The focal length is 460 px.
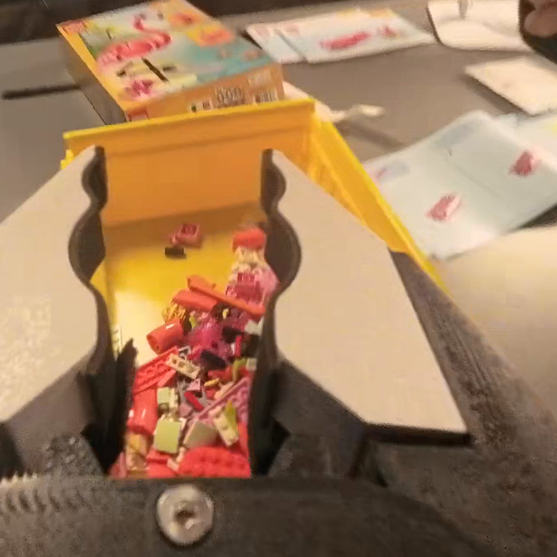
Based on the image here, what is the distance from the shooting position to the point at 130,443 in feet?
0.96

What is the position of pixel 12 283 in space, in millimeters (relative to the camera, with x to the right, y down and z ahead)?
(-49, 1, 78)

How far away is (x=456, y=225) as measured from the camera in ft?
1.46

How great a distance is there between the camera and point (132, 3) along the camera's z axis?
2.38 metres

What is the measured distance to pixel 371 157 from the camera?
1.637ft

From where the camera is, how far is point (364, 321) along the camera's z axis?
0.278 feet

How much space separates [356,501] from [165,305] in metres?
0.32

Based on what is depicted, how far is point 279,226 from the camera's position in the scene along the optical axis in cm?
10.5

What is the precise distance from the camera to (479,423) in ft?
0.24

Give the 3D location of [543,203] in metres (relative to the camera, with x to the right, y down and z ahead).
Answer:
(0.227, -0.072, 0.450)

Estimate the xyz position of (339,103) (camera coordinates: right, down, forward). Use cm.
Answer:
(7.3, -21.9, 56.2)

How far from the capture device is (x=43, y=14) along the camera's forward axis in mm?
2294

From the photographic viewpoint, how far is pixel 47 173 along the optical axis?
45.0 centimetres
